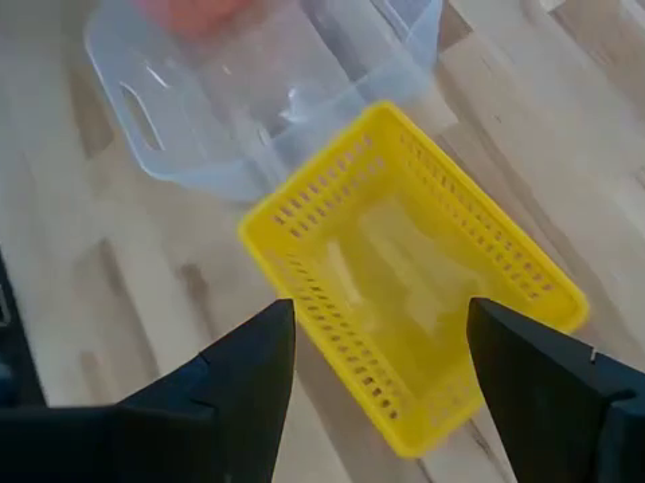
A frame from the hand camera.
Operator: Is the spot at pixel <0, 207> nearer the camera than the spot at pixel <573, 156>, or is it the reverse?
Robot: The spot at pixel <573, 156>
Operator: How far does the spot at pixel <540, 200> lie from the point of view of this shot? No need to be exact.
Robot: 0.26 m
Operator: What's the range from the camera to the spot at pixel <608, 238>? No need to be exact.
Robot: 0.24 m
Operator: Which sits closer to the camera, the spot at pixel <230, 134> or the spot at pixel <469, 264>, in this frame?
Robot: The spot at pixel <469, 264>
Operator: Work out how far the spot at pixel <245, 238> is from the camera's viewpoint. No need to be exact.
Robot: 0.24 m
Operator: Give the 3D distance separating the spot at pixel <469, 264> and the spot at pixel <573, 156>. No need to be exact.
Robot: 0.09 m
